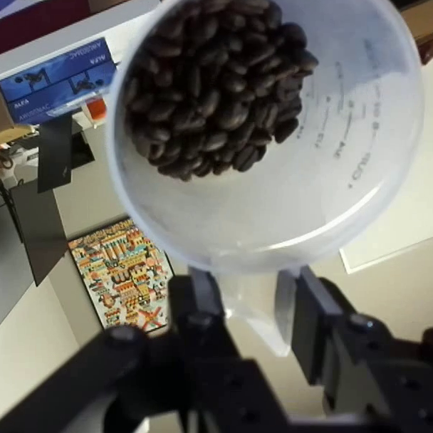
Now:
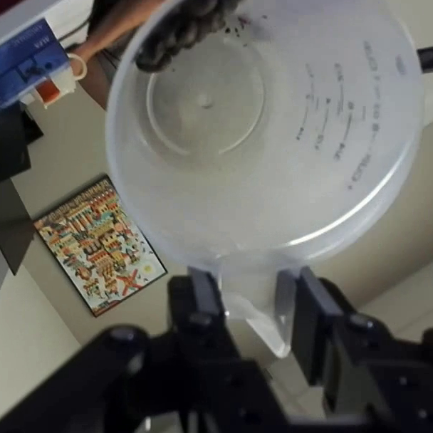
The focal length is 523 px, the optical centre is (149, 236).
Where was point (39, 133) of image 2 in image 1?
[91, 158]
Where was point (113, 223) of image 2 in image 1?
[145, 256]
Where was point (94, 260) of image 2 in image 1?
[120, 289]
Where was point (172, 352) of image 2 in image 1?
on the gripper
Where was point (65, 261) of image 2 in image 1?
[91, 285]
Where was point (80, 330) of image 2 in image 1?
hidden
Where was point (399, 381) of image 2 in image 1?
on the gripper
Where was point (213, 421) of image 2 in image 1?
on the gripper
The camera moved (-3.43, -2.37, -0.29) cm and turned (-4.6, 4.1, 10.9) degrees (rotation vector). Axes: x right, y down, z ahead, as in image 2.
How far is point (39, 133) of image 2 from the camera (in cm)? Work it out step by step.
In image 1: (91, 158)
Lens distortion: small
Without the rotation = (91, 158) rotated by (4.6, -4.1, -10.9) degrees = (34, 130)
Disparity in x = 34 − 39 = -5 px, too small to triangulate
Estimated depth ≈ 310.5 cm
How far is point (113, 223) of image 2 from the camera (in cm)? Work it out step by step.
In image 1: (145, 256)
Lens distortion: small
Without the rotation = (145, 256) rotated by (4.6, -4.1, -10.9) degrees = (108, 218)
Disparity in x = 108 − 113 = -5 px, too small to triangulate
Estimated depth ≈ 335.7 cm
